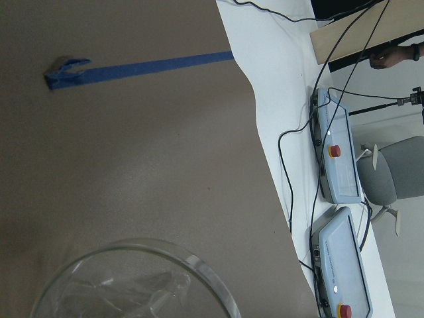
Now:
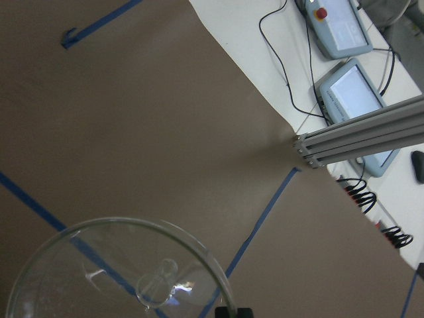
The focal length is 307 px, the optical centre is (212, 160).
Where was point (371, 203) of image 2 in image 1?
out of view
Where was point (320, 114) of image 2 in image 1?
[310, 266]
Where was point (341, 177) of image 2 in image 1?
out of view
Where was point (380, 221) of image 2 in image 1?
out of view
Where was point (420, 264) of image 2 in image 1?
out of view
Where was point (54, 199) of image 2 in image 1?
out of view
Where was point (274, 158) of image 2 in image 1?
out of view
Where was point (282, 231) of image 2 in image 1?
out of view
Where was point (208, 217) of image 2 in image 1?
out of view
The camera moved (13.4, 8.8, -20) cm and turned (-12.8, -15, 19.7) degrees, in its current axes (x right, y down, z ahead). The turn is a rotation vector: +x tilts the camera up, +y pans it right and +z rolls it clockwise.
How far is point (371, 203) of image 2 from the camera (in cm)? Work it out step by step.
Same point in image 1: out of view, so can't triangulate
Depth ≈ 75.7 cm
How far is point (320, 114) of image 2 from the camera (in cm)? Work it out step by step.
Same point in image 1: (310, 266)
Lens distortion: small
With the camera's turn undone = (310, 266) rotated by (12.8, 15, -19.7) degrees = (424, 147)
Disparity in x = 424 − 320 = 104 px
Pixels from centre = 424 − 212 = 212 px
Depth = (focal length × move right − pixels from centre × move ahead) / disparity = (307 × 13.4 − 212 × (-20)) / 104 = (4113.8 − (-4240)) / 104 = 8353.8 / 104 = 80.3 cm
